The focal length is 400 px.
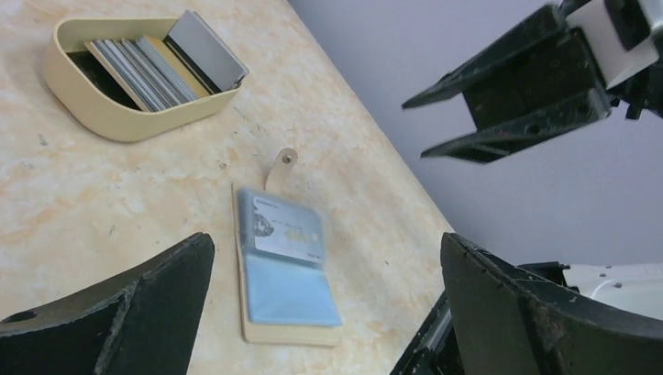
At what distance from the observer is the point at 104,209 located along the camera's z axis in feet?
0.926

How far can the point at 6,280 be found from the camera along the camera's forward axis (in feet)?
0.713

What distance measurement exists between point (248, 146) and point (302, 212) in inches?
4.13

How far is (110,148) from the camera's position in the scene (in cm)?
31.7

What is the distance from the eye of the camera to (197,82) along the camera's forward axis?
1.340 feet

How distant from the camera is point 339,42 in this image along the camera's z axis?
0.870 metres

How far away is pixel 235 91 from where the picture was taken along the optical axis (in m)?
0.414

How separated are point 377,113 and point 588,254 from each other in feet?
1.585

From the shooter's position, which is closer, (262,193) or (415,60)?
(262,193)

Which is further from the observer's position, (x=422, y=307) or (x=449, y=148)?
(x=422, y=307)

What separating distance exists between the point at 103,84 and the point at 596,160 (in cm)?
73.6

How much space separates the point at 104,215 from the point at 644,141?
766 millimetres

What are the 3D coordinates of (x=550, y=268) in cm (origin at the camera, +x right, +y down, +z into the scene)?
(25.4, 9.4, 45.9)

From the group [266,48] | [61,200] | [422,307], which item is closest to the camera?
[61,200]

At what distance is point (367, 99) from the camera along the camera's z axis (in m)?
0.862

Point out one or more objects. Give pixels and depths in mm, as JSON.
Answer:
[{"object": "tray", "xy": [113, 116], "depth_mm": 295}]

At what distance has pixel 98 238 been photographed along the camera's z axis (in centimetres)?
26.8

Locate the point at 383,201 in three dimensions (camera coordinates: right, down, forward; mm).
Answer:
(80, 21, 609)
